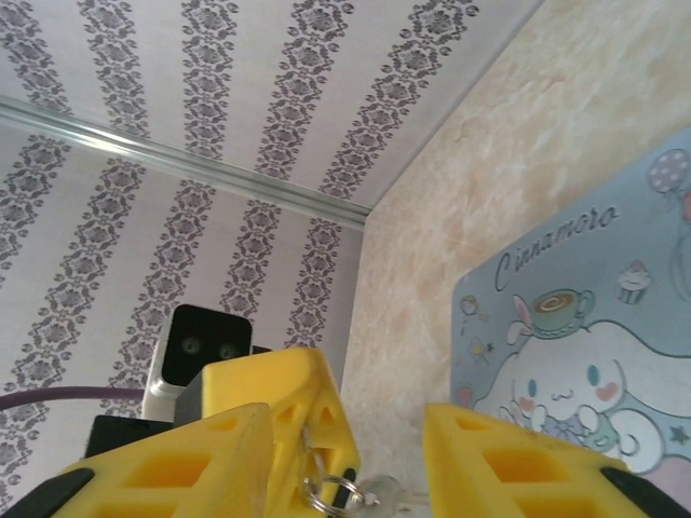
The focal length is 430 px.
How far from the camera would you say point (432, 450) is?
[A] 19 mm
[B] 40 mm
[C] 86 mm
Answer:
C
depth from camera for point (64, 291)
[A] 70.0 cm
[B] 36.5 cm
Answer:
A
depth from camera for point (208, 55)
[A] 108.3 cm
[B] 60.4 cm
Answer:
B
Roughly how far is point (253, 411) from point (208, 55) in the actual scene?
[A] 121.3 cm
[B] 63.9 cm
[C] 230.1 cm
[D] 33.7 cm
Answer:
B
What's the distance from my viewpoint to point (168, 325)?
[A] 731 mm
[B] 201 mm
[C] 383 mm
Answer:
B
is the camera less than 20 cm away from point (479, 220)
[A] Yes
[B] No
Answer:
B
